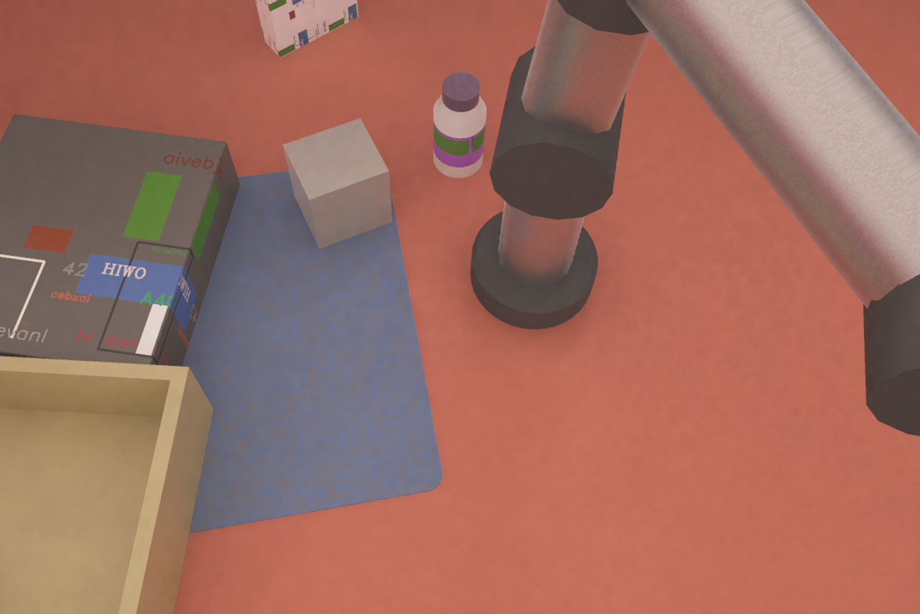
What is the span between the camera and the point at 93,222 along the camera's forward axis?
2.165ft

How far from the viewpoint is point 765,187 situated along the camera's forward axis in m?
0.768

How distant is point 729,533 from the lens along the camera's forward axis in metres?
0.624

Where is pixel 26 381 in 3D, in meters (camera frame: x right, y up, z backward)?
(-0.294, -0.051, -0.599)

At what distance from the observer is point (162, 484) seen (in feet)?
1.807

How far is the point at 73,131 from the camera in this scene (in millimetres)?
699

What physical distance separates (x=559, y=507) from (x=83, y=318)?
1.191ft

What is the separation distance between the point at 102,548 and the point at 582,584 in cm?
32.9

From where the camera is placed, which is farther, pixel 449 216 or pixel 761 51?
pixel 449 216

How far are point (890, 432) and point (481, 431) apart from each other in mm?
308

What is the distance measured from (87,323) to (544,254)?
32.7cm

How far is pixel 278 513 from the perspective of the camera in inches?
24.39

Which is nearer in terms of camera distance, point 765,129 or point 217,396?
point 765,129

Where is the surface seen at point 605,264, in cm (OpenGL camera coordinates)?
(12.0, 3.5, -72.6)

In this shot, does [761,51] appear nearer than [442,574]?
Yes

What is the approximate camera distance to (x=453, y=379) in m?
0.673

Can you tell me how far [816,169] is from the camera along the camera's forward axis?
358 mm
